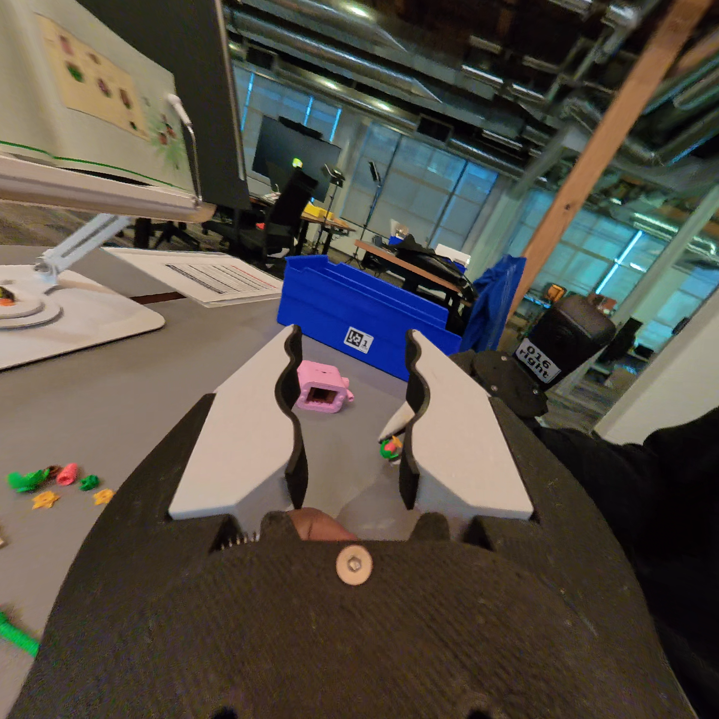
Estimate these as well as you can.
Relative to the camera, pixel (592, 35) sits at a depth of 288.2 centimeters.
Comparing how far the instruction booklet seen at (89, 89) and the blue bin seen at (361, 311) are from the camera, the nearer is the instruction booklet.
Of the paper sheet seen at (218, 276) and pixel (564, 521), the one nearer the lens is pixel (564, 521).
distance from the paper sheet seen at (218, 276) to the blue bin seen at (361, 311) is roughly 30.3 centimeters
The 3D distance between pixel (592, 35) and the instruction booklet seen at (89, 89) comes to 463.0 centimeters.
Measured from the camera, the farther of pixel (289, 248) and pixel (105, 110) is pixel (289, 248).
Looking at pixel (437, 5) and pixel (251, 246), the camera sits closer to pixel (251, 246).
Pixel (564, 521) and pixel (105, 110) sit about 34.4 centimeters from each other.
